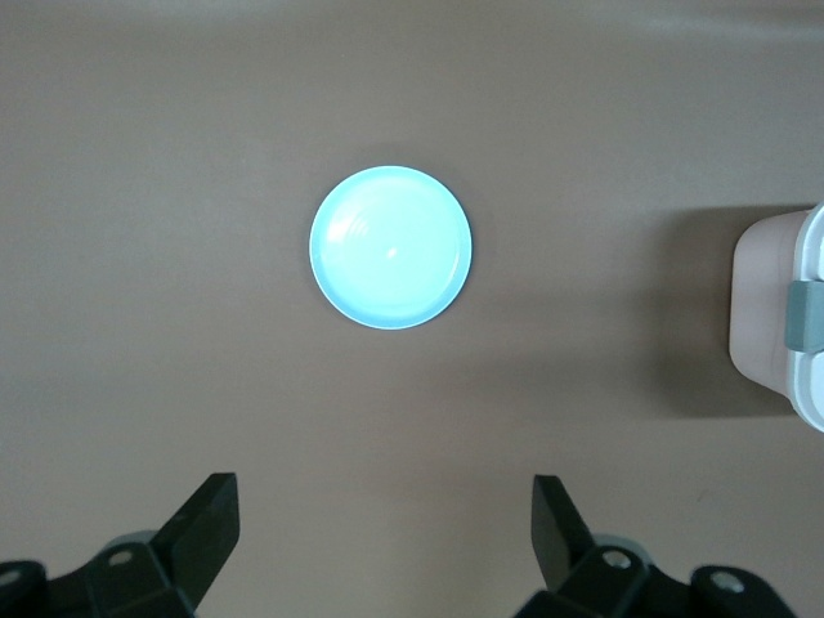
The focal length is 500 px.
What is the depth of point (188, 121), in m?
0.57
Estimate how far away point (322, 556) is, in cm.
63.6
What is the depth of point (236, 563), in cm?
63.6
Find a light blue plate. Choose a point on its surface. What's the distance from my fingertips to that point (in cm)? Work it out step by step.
Where the fingertips would meet: pixel (384, 503), depth ≈ 16.4 cm
Light blue plate: pixel (390, 241), depth ≈ 58.2 cm
Ahead = object depth - fingertip depth = 58.2 - 16.4 = 41.8 cm
Right of the fingertips ≈ -1.9 cm
Down from the fingertips ≈ -14.7 cm
Straight-line distance = √(ahead² + right² + down²) = √(41.8² + (-1.9)² + (-14.7)²) = 44.4 cm
